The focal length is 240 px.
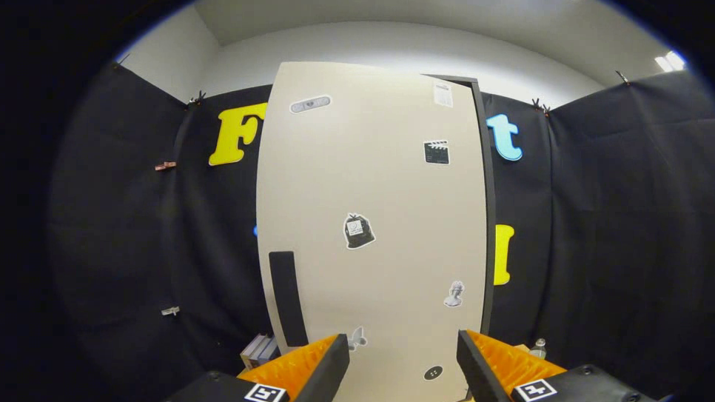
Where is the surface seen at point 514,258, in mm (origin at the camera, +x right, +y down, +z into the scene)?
(709, 282, 904)

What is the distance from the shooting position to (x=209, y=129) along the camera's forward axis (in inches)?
38.97

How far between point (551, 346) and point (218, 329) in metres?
1.608

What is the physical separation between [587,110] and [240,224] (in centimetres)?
165.4

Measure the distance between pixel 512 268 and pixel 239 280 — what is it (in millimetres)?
1187

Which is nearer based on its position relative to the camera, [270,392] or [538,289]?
[270,392]

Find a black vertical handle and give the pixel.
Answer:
(287, 299)

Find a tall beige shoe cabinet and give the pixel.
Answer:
(374, 201)

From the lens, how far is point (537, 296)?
0.869 meters

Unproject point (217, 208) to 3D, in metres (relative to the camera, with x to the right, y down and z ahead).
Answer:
(-0.601, 0.013, 0.914)

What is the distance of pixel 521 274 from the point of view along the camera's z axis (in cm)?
89.2

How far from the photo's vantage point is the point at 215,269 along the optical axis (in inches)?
32.64

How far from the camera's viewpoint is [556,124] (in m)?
0.903

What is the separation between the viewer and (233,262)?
0.859 metres

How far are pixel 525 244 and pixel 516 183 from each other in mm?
332

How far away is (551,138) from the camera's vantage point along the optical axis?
942mm

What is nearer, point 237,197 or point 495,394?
point 495,394

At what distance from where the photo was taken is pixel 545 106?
967 millimetres
